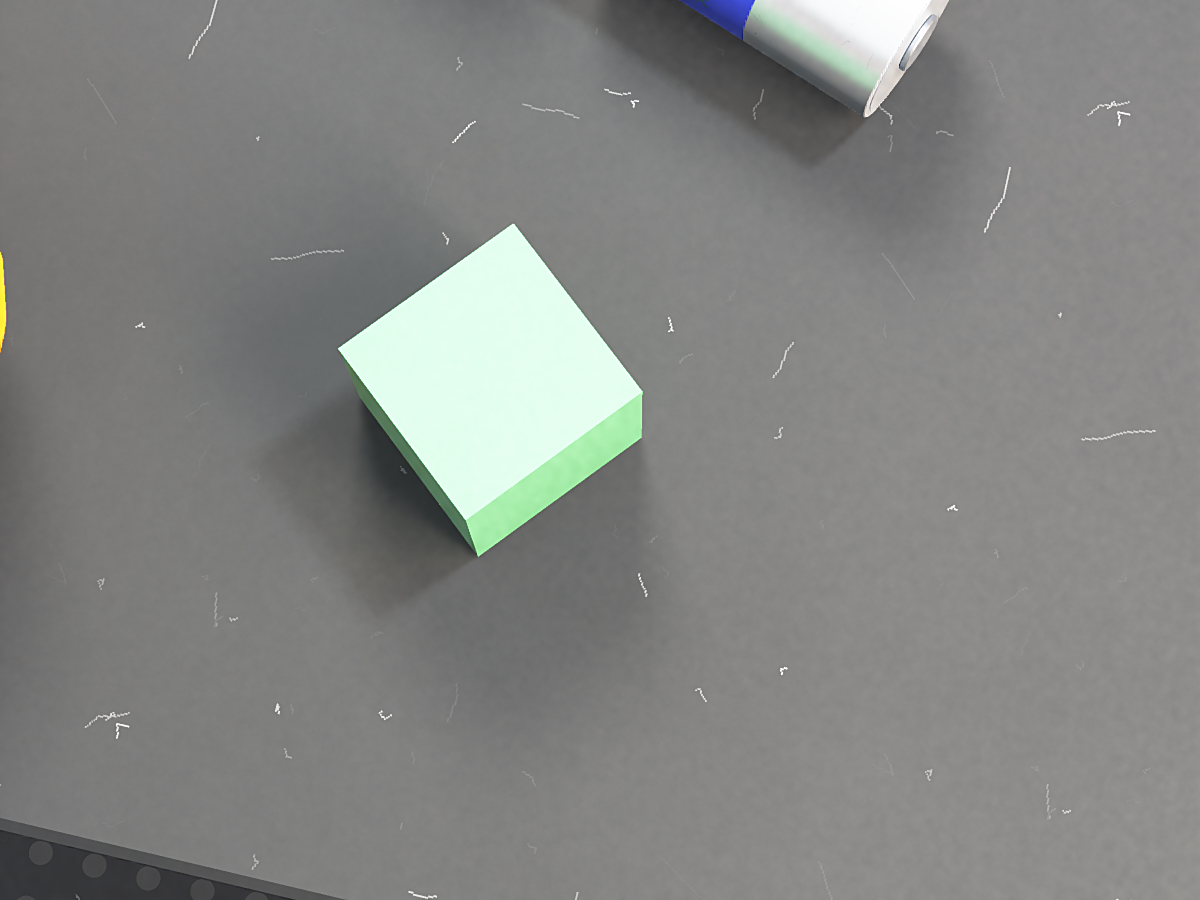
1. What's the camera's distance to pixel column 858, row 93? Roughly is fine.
Roughly 48 centimetres from the viewpoint.
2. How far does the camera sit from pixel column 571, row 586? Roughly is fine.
Looks like 48 centimetres.
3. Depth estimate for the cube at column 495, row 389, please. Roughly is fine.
Maybe 45 centimetres.
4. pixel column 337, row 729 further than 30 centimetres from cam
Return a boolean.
true
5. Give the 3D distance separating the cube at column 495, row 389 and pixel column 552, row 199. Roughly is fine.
Around 6 centimetres, point to point.
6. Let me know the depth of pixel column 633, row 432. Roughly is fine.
About 48 centimetres.
